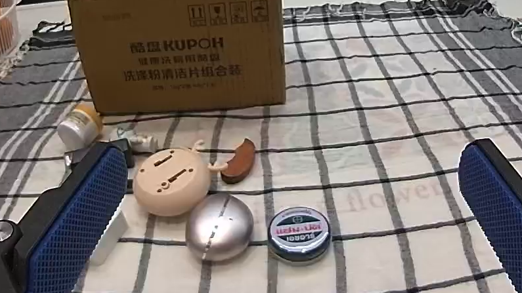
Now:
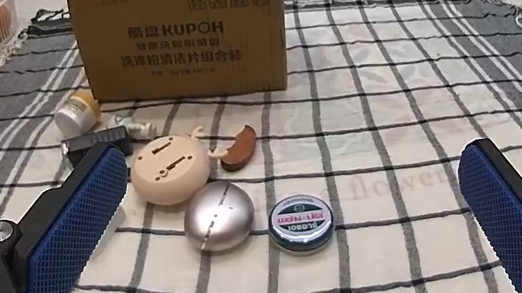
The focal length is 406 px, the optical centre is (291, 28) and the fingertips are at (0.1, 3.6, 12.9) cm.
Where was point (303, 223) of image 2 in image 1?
[301, 234]
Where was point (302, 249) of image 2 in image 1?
[300, 259]
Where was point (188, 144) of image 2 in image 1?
[189, 157]
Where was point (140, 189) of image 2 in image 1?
[142, 201]
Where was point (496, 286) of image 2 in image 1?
out of view
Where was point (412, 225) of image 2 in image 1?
[407, 236]
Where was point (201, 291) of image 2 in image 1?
out of view
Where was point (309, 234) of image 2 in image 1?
[307, 245]
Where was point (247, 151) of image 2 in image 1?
[246, 164]
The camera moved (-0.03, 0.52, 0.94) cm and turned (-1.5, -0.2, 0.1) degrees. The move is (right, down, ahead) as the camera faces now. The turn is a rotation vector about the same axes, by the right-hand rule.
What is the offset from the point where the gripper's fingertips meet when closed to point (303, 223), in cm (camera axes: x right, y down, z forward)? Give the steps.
In image 1: (301, 234)
Lens distortion: too large to triangulate
Depth: about 27.2 cm
Right of the camera: about 0.9 cm
Down from the camera: about 14.3 cm
Offset = (right, down, depth) - fingertips = (0.9, 14.3, 27.2) - (0.1, 3.6, 12.9) = (0.8, 10.7, 14.3) cm
If I closed now, would that point be between the fingertips? no
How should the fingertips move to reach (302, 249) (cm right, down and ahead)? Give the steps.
In image 1: (300, 259)
Lens distortion: too large to triangulate
Depth: about 25.9 cm
Right of the camera: about 0.8 cm
Down from the camera: about 15.8 cm
Offset = (right, down, depth) - fingertips = (0.8, 15.8, 25.9) - (0.1, 3.6, 12.9) = (0.7, 12.2, 13.0) cm
If I closed now, would that point be between the fingertips? no
